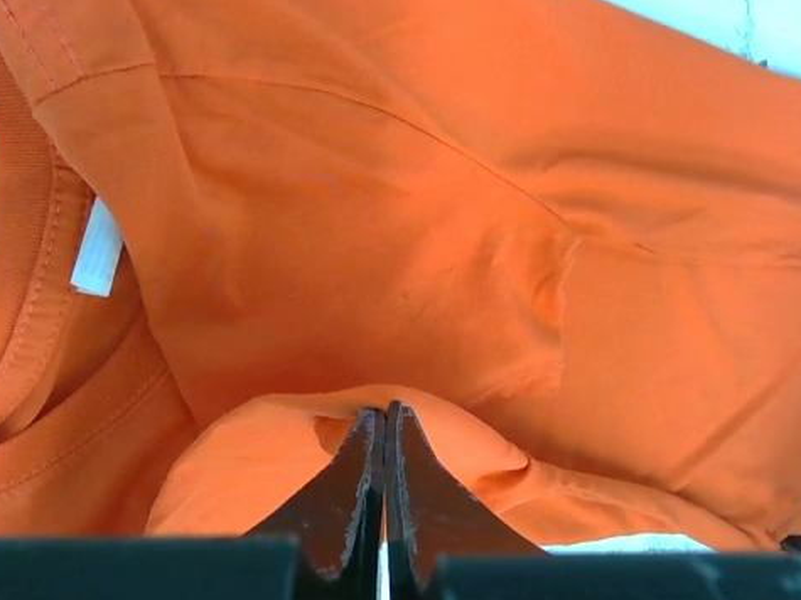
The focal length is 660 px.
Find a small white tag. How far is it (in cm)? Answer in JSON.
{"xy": [100, 251], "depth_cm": 18.3}
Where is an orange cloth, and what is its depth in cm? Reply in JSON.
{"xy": [388, 159], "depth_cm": 23.0}
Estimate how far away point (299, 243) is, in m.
0.23
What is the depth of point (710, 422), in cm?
40.9
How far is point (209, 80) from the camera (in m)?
0.19
